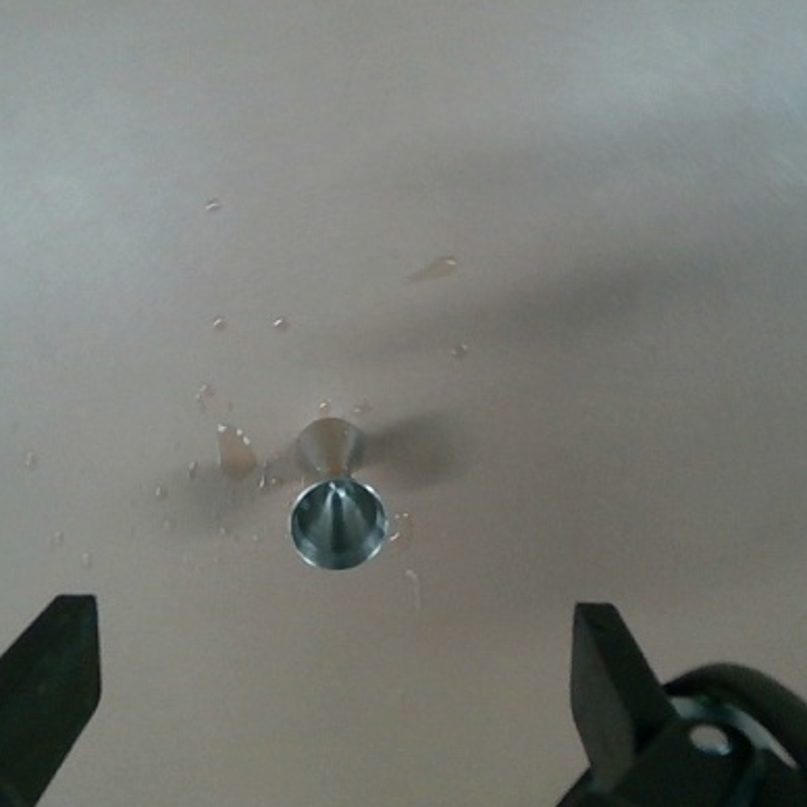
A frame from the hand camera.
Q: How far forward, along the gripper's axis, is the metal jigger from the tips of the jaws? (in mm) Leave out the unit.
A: 228
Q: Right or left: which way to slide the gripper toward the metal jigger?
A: left
